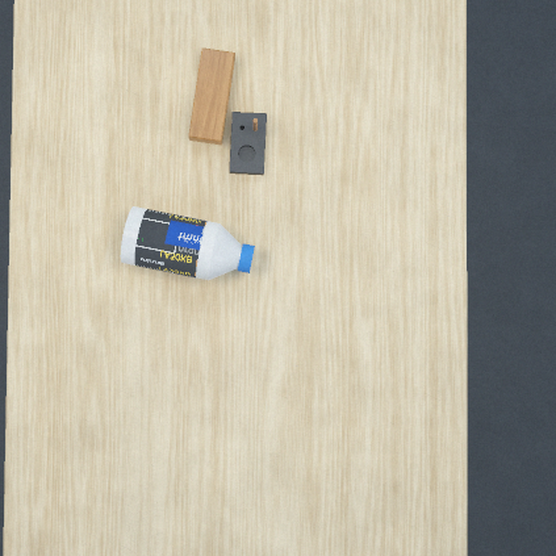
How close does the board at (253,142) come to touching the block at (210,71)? 6 millimetres
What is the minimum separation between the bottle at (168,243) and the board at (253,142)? 61 millimetres
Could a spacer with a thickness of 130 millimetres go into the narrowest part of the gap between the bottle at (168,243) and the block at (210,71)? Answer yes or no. no
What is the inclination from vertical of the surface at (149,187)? 90°
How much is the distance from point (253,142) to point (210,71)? 90 millimetres
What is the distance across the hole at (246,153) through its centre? 19 millimetres
